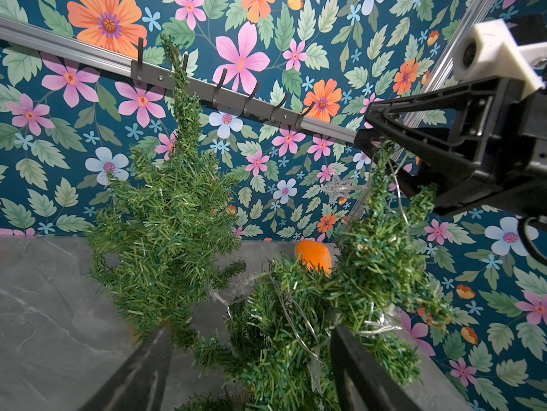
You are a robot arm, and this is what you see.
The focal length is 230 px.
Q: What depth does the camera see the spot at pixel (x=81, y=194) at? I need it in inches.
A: 20.0 inches
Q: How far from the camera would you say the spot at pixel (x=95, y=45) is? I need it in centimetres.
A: 39.2 centimetres
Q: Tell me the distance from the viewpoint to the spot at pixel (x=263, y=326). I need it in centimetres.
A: 20.3 centimetres
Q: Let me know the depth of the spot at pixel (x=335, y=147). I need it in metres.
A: 0.745 metres
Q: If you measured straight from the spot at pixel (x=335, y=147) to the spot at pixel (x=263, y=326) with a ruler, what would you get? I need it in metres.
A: 0.640 metres
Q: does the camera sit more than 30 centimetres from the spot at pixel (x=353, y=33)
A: Yes
